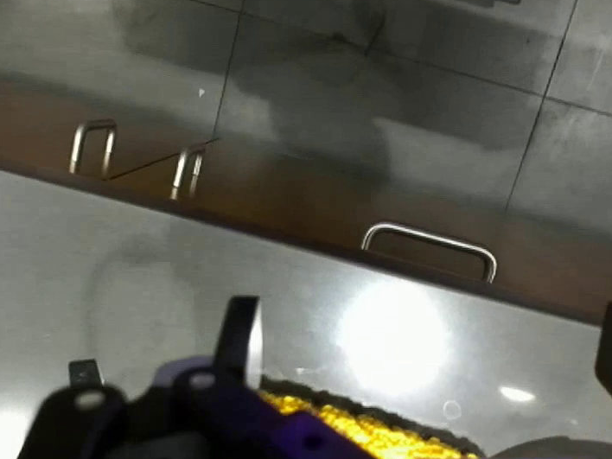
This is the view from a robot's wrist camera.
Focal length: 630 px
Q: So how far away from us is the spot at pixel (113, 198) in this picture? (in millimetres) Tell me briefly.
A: The spot at pixel (113, 198) is at a depth of 356 millimetres.
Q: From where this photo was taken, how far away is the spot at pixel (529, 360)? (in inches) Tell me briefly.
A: The camera sees the spot at pixel (529, 360) at a depth of 14.5 inches.
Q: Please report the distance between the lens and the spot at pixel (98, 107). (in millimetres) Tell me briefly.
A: From the viewpoint of this photo, the spot at pixel (98, 107) is 1279 millimetres away.
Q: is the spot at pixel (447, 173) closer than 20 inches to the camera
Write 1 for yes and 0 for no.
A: 0
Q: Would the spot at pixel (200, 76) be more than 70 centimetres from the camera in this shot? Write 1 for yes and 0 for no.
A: 1
